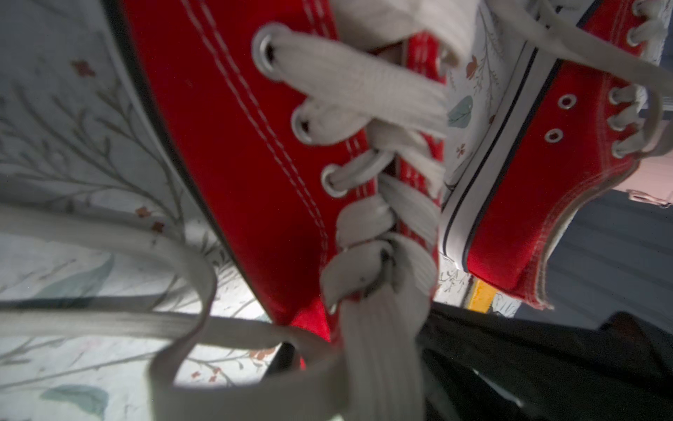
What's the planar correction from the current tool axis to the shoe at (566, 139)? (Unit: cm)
right by 14.0 cm, up by 6.0 cm
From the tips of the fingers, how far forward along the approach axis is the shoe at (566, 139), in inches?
3.3 in
